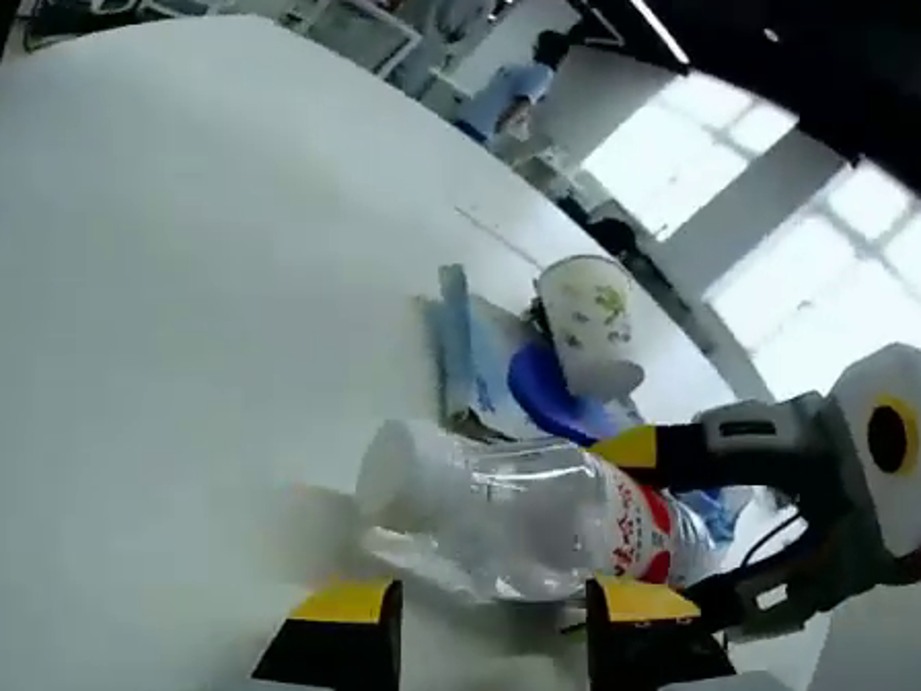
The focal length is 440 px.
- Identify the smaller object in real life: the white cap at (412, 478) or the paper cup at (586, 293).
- The white cap.
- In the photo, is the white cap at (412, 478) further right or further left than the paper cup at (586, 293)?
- Left.
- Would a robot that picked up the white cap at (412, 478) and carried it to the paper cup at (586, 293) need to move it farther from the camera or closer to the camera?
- Farther.
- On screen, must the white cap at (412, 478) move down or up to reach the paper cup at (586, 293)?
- Up.
